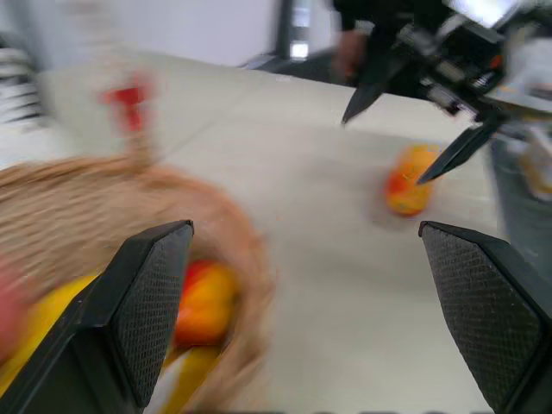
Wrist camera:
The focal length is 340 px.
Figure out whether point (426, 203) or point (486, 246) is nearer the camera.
point (486, 246)
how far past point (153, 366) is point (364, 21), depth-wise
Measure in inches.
~6.4 in
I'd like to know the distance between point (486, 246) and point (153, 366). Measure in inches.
~3.0 in
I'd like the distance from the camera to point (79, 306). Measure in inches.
~2.4 in
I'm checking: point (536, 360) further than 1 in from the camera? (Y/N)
Y
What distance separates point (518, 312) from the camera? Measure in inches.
~2.4 in
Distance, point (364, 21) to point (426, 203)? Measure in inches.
~7.5 in
